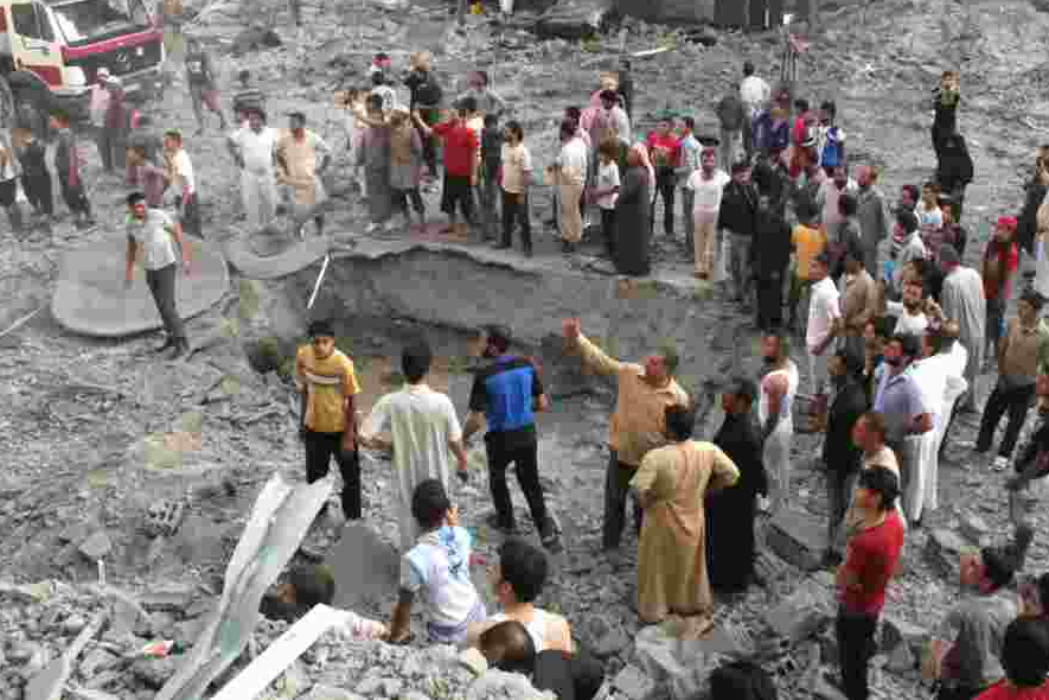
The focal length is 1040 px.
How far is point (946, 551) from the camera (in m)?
6.707
